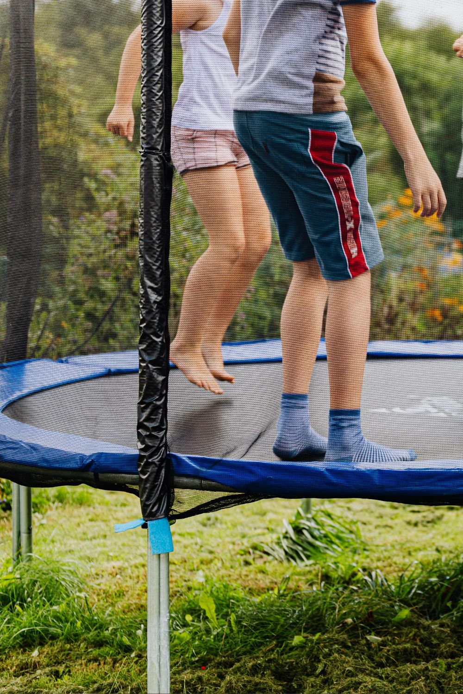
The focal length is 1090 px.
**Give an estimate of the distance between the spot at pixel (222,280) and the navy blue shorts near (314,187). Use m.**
0.31 meters

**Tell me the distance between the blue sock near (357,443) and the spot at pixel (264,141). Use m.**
0.68 meters

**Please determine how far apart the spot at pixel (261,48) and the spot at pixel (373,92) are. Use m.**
0.25 meters

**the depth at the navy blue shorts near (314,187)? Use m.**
2.28 meters

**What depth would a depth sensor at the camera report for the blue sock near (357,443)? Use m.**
2.37 meters

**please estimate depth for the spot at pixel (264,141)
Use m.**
2.30 meters

